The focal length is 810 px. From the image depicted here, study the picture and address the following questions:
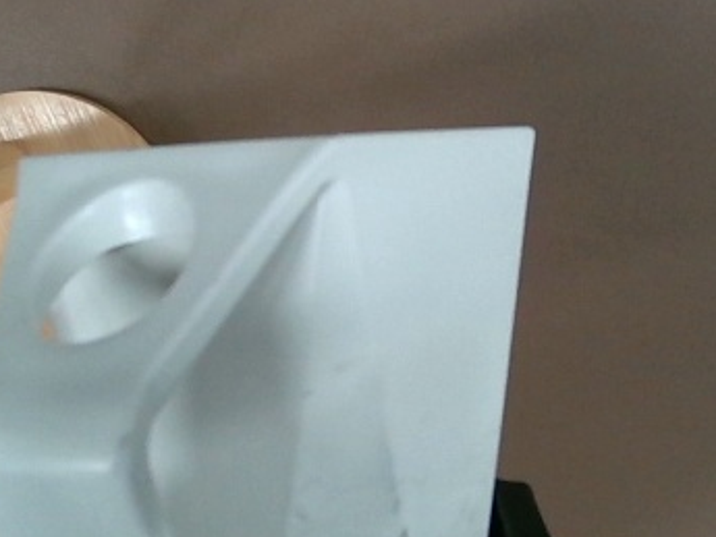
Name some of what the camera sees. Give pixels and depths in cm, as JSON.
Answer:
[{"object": "cup", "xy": [299, 415], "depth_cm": 12.1}]

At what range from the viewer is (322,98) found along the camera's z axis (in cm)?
36.2

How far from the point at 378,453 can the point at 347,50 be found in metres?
0.262

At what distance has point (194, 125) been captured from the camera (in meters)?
0.361

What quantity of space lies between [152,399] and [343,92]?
0.294 meters

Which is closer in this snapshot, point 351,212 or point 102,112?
point 351,212

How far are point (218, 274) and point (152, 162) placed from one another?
0.023 metres

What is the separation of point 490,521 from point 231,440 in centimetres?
5.7

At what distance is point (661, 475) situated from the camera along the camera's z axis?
42.5cm

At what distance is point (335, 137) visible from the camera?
0.370 feet

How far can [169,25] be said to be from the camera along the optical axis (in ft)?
1.146

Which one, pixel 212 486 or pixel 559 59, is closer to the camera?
pixel 212 486

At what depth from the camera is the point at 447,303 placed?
0.130m

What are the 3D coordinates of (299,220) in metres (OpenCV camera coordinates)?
(-0.008, -0.007, 0.110)

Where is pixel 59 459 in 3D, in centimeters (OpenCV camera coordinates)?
(-2.9, 1.9, 7.9)

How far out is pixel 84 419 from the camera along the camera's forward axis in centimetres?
8.1

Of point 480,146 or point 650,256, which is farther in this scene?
point 650,256

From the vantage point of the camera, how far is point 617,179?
38.4 cm
